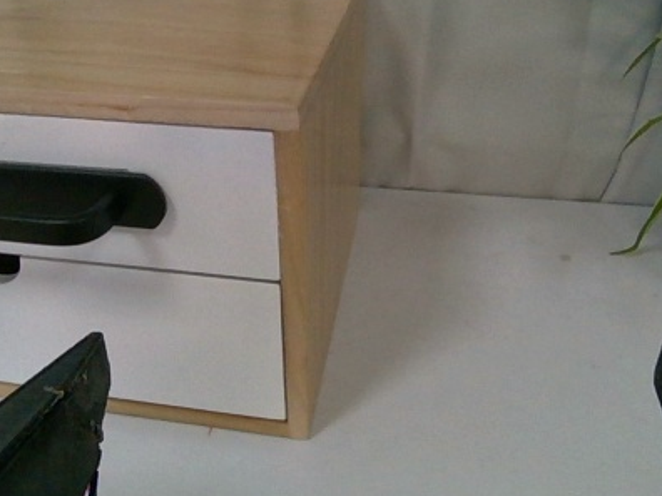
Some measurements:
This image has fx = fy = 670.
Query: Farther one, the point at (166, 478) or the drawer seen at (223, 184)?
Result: The point at (166, 478).
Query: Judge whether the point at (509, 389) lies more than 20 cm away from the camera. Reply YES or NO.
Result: YES.
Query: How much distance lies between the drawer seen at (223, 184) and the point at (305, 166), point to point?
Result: 3.7 cm.
